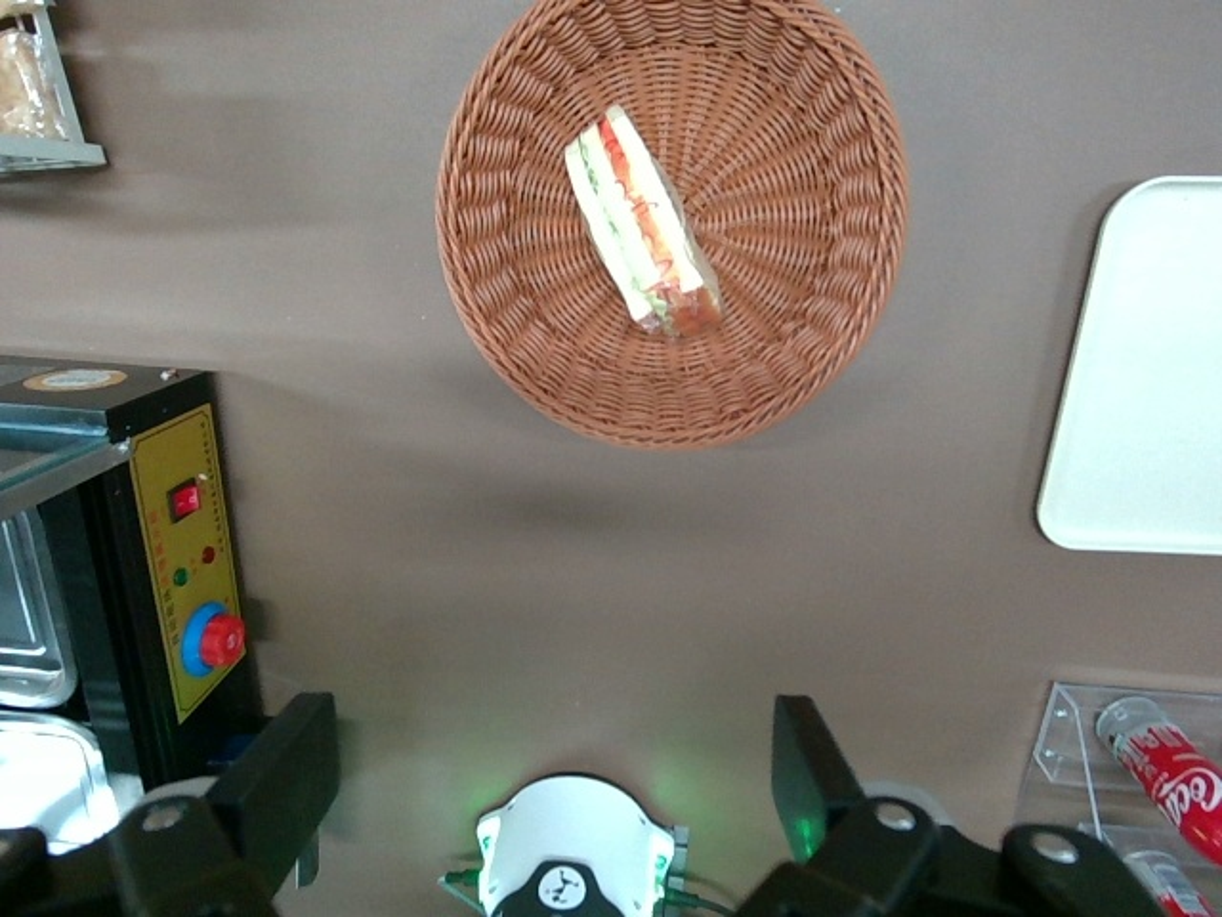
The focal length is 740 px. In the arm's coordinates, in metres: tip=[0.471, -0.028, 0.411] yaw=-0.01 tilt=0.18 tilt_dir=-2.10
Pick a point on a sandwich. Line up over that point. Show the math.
Sandwich: pixel (638, 226)
Going straight down, the gripper lands at: (645, 365)
Error right in the image ≈ 0.000 m
Error up in the image ≈ 0.098 m
Image right, in the arm's axes = (cos(yaw), sin(yaw)) = (cos(-0.01), sin(-0.01)) = (1.000, -0.010)
Image up, in the arm's axes = (-sin(yaw), cos(yaw)) = (0.010, 1.000)
Move = error right * image right + error up * image up = 0.000 * (1.000, -0.010) + 0.098 * (0.010, 1.000) = (0.001, 0.098) m
Target = tip + move = (0.471, -0.028) + (0.001, 0.098) = (0.472, 0.070) m
Length of the move = sqrt(0.001^2 + 0.098^2) = 0.098 m
Lined up before moving (within 0.02 m)? 0.098 >= 0.02, so no
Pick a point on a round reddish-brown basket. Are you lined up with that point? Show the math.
Round reddish-brown basket: pixel (514, 325)
Going straight down, the gripper lands at: (645, 365)
Error right in the image ≈ -0.091 m
Error up in the image ≈ 0.032 m
Image right, in the arm's axes = (cos(yaw), sin(yaw)) = (cos(-0.01), sin(-0.01)) = (1.000, -0.010)
Image up, in the arm's axes = (-sin(yaw), cos(yaw)) = (0.010, 1.000)
Move = error right * image right + error up * image up = -0.091 * (1.000, -0.010) + 0.032 * (0.010, 1.000) = (-0.091, 0.033) m
Target = tip + move = (0.471, -0.028) + (-0.091, 0.033) = (0.380, 0.005) m
Length of the move = sqrt((-0.091)^2 + 0.033^2) = 0.097 m
Lined up (within 0.02 m)? 0.097 >= 0.02, so no
